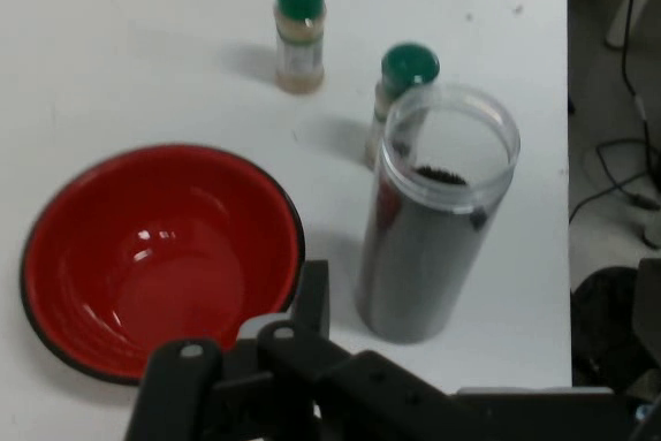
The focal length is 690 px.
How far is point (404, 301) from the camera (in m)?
0.393
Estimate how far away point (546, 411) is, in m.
0.113
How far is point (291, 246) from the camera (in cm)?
40.9
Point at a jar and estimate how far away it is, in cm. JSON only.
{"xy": [434, 227], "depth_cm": 32.0}
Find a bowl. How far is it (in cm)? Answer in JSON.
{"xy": [151, 253], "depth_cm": 45.4}
